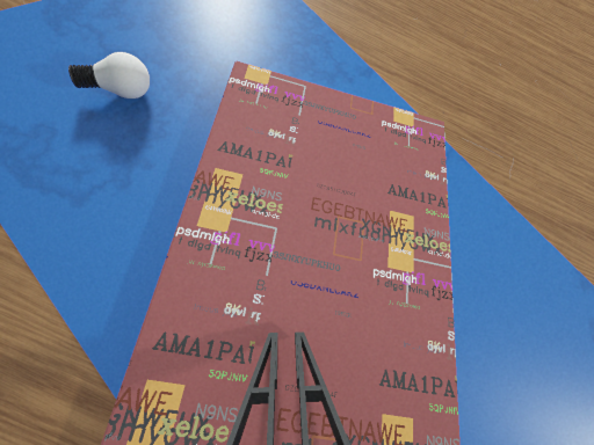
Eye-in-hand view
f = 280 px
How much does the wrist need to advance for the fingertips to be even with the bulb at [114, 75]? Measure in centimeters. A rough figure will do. Around 8 centimeters.
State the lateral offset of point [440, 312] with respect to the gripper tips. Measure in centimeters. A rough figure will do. Right 8 centimeters.
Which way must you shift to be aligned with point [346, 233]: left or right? Right.
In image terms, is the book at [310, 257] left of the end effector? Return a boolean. False
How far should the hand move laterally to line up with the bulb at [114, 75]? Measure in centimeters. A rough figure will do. Left 9 centimeters.
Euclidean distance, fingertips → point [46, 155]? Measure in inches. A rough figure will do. Around 6 inches.
